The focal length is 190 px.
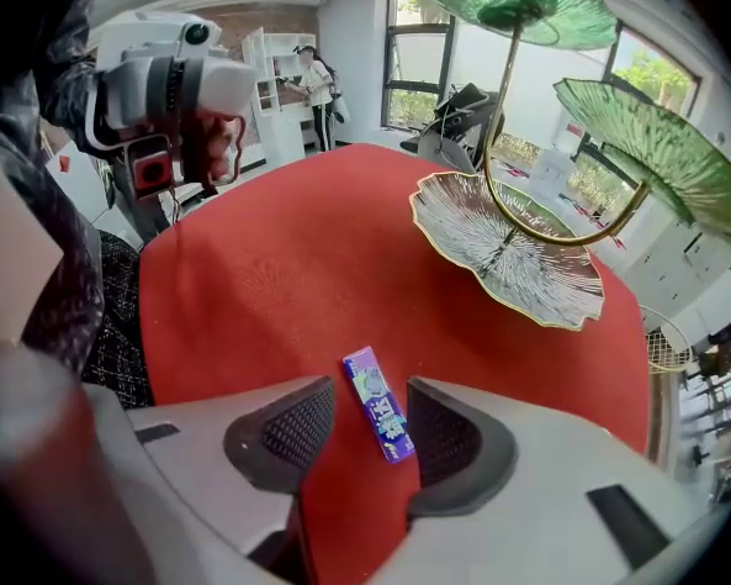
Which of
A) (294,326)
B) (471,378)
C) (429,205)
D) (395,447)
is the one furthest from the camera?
(429,205)

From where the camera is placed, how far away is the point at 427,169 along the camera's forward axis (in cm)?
35.8

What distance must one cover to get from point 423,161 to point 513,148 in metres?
2.472

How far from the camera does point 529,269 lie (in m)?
0.169

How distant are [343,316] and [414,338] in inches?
2.58

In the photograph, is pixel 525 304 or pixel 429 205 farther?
pixel 429 205

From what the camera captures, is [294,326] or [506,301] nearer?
[506,301]

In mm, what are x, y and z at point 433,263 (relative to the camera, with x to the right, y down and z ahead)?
(76, -33, 201)

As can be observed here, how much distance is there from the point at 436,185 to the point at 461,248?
0.102 meters

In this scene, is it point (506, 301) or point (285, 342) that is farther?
point (285, 342)

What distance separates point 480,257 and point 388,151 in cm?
42.2

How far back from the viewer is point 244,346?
14.8 cm

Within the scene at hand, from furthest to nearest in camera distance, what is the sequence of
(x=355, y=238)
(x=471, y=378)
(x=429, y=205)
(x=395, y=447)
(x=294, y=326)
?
1. (x=355, y=238)
2. (x=429, y=205)
3. (x=294, y=326)
4. (x=471, y=378)
5. (x=395, y=447)

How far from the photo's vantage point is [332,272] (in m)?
0.194

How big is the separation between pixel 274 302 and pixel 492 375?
21.0cm

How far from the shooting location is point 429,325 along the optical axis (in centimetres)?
16.1

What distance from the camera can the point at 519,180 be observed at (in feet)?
4.256

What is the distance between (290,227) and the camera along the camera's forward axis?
0.775 feet

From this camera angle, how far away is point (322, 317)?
0.542 ft

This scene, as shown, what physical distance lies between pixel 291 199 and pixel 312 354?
257 millimetres

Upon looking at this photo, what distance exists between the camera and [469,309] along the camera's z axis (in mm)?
169

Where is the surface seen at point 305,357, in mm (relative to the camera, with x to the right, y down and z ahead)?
(-49, 53, 146)

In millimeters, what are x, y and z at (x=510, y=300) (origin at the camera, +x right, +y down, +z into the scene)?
(107, 7, 117)
